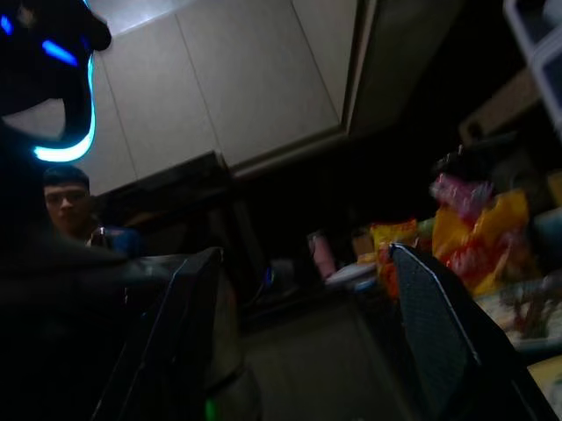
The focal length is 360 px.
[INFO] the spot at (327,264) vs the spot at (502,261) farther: The spot at (327,264)
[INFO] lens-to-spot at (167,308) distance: 77 mm
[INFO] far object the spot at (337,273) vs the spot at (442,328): The spot at (337,273)
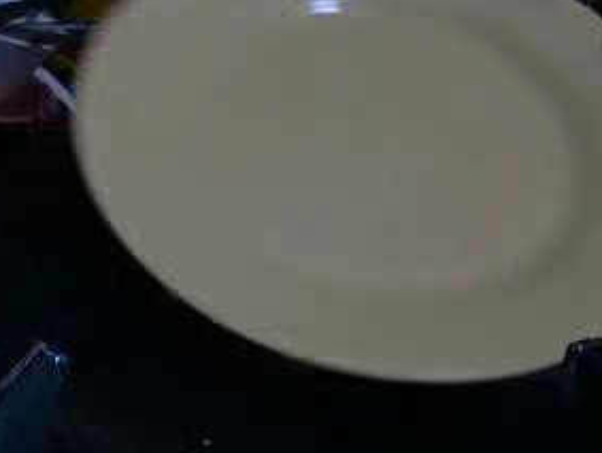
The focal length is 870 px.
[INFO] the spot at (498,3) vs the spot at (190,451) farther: The spot at (498,3)
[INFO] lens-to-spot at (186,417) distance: 229 mm
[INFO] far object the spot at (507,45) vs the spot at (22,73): The spot at (22,73)
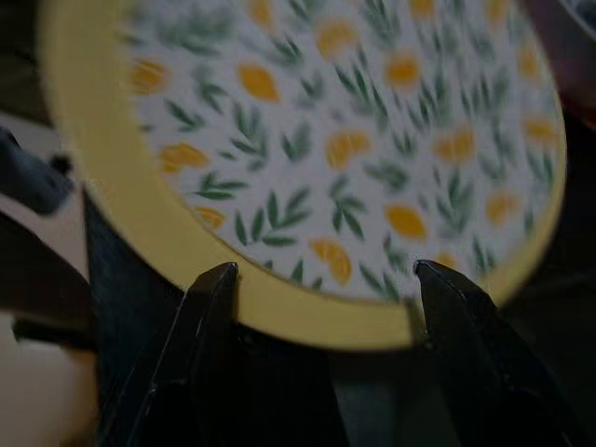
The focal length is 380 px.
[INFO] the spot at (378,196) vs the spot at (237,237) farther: The spot at (378,196)
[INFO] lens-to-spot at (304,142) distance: 143 mm
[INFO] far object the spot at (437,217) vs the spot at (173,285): The spot at (437,217)
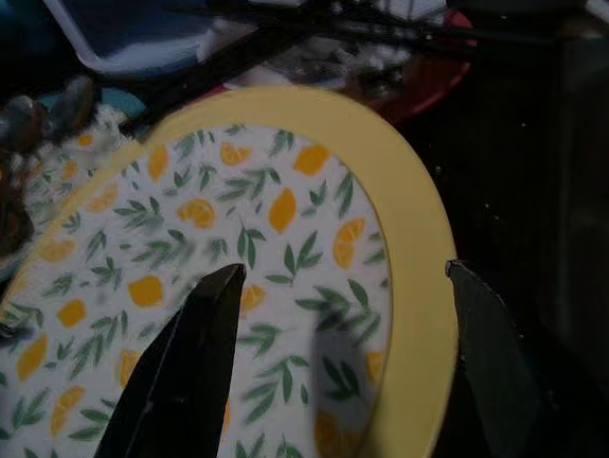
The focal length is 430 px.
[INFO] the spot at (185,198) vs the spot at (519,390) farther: The spot at (185,198)
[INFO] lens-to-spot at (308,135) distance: 176 mm
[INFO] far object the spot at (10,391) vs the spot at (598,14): The spot at (598,14)
